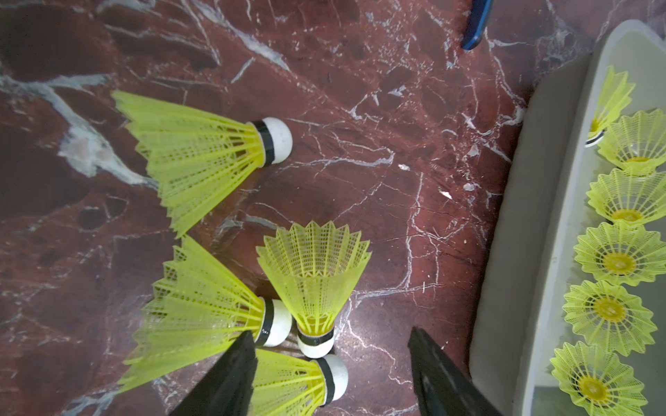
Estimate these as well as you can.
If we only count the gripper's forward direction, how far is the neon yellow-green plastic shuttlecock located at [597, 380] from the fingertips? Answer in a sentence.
The along-axis distance from the fingertips to the neon yellow-green plastic shuttlecock located at [597, 380] works out to 0.09 m.
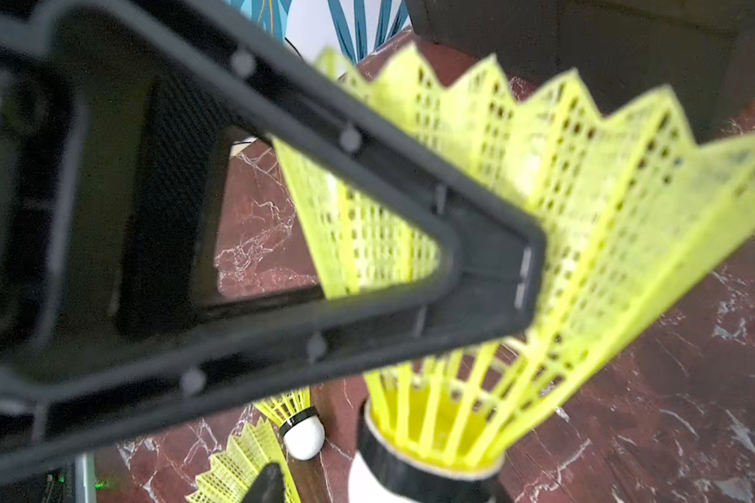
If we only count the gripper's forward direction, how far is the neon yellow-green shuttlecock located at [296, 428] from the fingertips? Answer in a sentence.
The along-axis distance from the fingertips to the neon yellow-green shuttlecock located at [296, 428] works out to 0.13 m.
